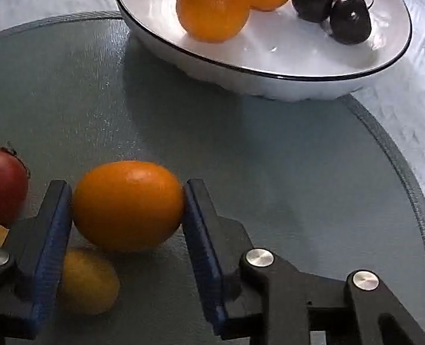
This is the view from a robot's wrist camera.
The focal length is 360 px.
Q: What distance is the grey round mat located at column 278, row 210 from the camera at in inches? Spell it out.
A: Six inches
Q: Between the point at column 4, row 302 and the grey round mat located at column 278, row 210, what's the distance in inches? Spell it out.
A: Four inches
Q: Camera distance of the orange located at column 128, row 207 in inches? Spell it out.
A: Four inches
